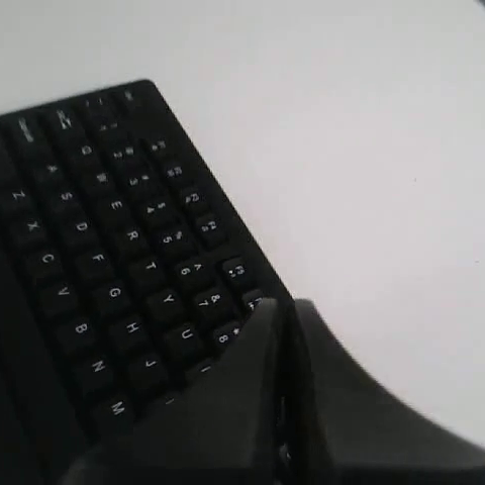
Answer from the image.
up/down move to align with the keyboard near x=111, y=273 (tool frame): down by 28 millimeters
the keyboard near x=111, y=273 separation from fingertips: 133 millimeters
